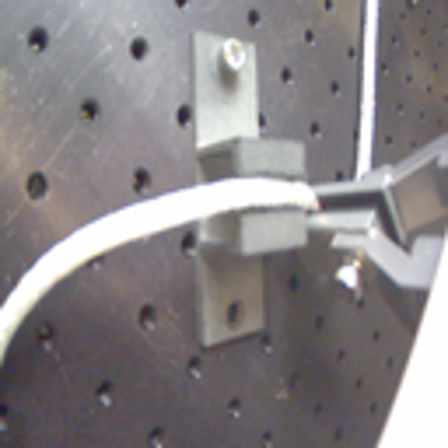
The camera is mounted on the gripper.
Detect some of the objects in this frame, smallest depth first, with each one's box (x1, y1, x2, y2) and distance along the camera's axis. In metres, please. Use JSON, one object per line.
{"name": "gray metal bracket", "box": [192, 32, 308, 346], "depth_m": 0.113}
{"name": "silver screw", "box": [220, 38, 245, 74], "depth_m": 0.133}

